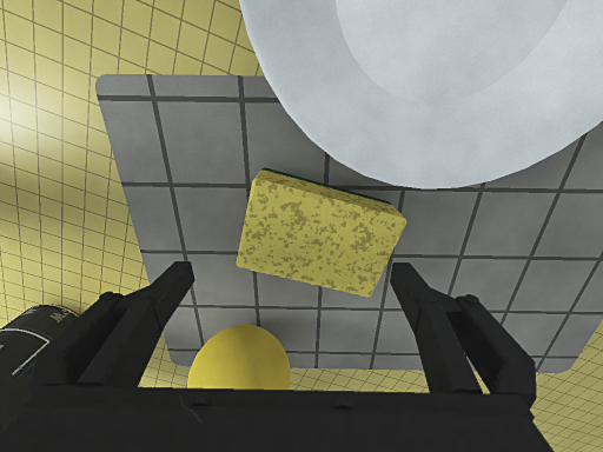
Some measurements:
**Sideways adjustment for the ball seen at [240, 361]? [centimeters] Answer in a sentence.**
For the fingers to line up with the ball seen at [240, 361], the hand should shift 3.3 centimeters left.

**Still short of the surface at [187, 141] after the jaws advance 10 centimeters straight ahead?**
No.

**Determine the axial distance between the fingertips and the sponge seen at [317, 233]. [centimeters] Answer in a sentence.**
The gripper's remaining advance to be level with the sponge seen at [317, 233] is 2.3 centimeters.

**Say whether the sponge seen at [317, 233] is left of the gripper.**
No.

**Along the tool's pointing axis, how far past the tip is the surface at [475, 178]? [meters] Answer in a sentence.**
In the gripper's forward direction, the gap from the tips to the surface at [475, 178] measures 0.032 meters.

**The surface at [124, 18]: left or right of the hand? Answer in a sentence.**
With respect to the fingers, the surface at [124, 18] is located on the left.

